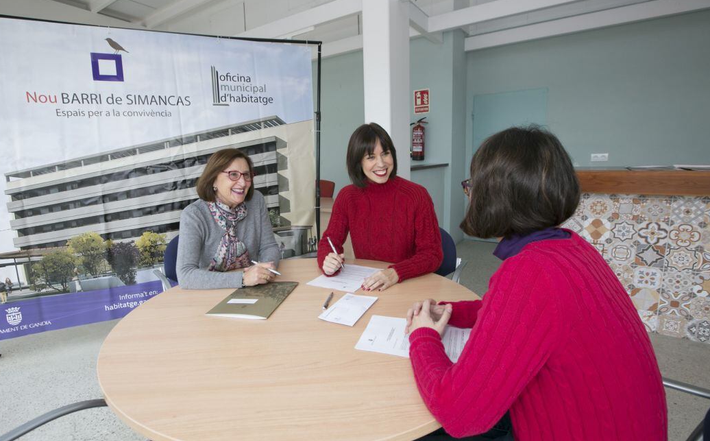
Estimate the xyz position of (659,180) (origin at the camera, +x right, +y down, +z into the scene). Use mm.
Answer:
(1968, -257, 2321)

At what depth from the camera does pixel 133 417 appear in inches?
30.1

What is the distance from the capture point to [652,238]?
2.47m

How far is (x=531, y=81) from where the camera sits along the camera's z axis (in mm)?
4485

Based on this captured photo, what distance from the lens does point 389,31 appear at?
2808mm

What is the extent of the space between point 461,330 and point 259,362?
0.59m

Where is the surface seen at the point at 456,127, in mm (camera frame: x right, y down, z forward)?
(1305, -1202, 4677)

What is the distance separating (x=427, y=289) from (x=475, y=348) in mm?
742

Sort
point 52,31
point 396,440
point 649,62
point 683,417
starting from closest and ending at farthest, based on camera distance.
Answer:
1. point 396,440
2. point 683,417
3. point 52,31
4. point 649,62

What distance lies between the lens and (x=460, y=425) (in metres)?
0.70

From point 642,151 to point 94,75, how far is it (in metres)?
5.18

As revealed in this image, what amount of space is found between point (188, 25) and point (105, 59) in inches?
143

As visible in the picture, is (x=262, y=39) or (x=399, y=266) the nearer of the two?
(x=399, y=266)

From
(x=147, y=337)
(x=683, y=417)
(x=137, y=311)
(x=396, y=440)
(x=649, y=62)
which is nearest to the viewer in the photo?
(x=396, y=440)

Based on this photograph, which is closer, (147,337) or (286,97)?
(147,337)

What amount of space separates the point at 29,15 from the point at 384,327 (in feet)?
17.9

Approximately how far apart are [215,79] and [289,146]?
0.73m

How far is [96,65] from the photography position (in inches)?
95.8

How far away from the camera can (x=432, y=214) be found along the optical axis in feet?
6.03

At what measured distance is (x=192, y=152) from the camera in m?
2.78

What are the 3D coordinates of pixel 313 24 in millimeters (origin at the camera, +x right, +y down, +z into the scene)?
(-393, -1861, 3469)

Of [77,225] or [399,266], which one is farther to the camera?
[77,225]

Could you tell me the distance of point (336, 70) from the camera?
549 cm
